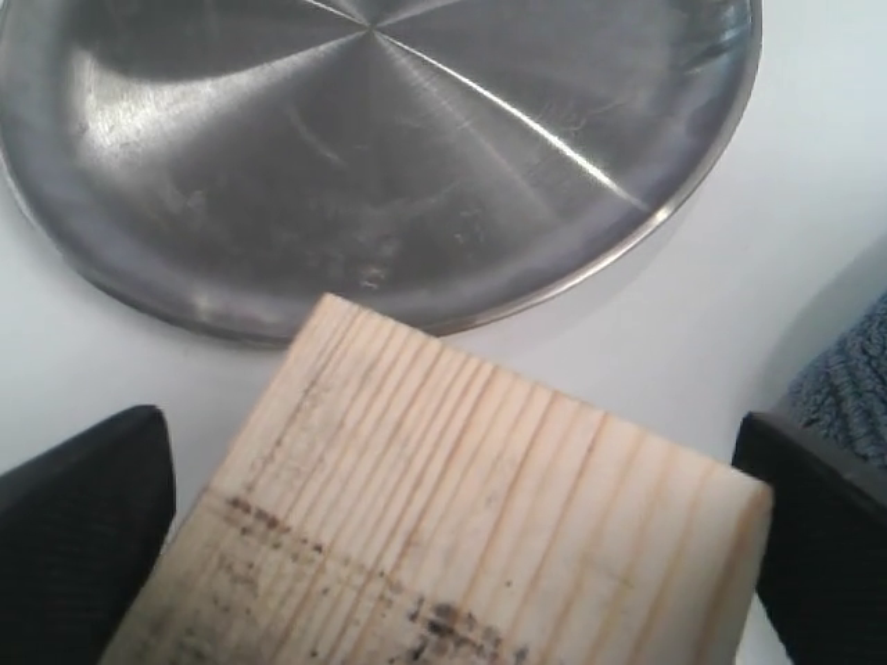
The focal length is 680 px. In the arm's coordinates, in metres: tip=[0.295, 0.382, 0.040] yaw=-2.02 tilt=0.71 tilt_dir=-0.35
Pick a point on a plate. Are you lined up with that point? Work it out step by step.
Plate: at (435, 162)
Going straight down, the gripper lands at: (451, 496)
Error right in the picture ≈ -0.010 m
Error up in the picture ≈ 0.112 m
Picture right, in the arm's axes = (cos(yaw), sin(yaw)) = (cos(-2.02), sin(-2.02)) = (-0.434, -0.901)
Picture up, in the arm's axes = (-sin(yaw), cos(yaw)) = (0.901, -0.434)
Move = error right * picture right + error up * picture up = -0.010 * (-0.434, -0.901) + 0.112 * (0.901, -0.434) = (0.105, -0.040) m
Goal = tip + move = (0.295, 0.382) + (0.105, -0.040) = (0.400, 0.342) m
Distance to move = sqrt(0.105^2 + (-0.040)^2) = 0.112 m
Lined up (within 0.02 m)? 0.112 >= 0.02, so no
